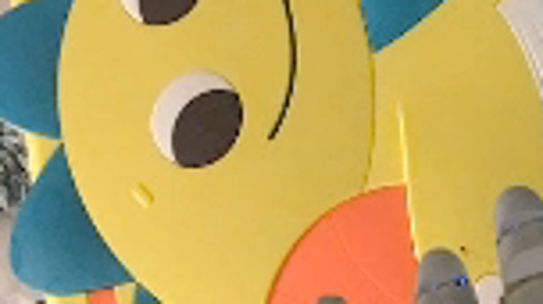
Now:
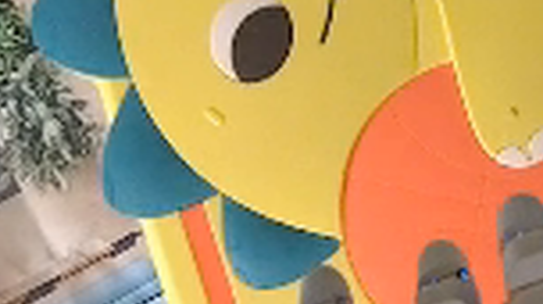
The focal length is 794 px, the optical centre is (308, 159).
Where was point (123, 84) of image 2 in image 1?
[52, 143]
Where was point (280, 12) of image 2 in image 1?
[232, 98]
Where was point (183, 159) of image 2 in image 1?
[102, 236]
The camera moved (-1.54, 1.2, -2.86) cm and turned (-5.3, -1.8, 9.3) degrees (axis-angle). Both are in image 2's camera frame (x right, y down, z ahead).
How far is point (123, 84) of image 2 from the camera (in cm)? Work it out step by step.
In image 1: (52, 143)
Lens distortion: small, but non-square pixels can throw off triangulation
Depth by eye: about 39.0 cm
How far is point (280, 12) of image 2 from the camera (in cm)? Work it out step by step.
In image 1: (232, 98)
Lens distortion: small, but non-square pixels can throw off triangulation
Depth by eye: about 37.6 cm
